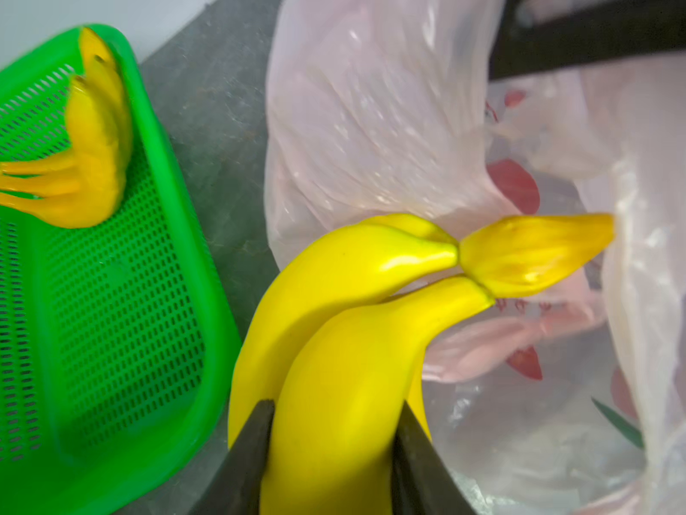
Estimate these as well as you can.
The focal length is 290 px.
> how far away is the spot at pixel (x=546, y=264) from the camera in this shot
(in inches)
3 in
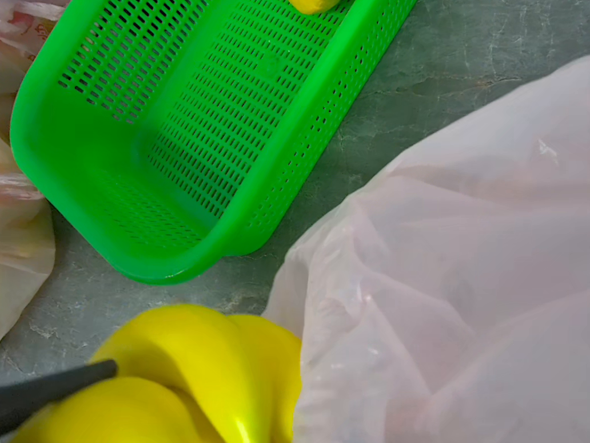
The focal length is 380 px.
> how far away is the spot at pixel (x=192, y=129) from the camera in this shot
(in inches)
16 in
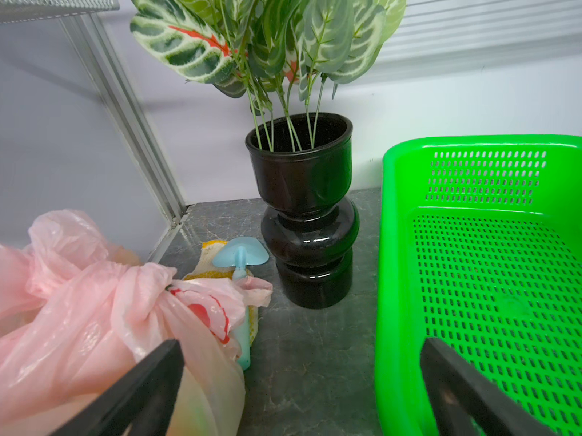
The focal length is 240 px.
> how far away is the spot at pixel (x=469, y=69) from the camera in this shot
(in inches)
14 in
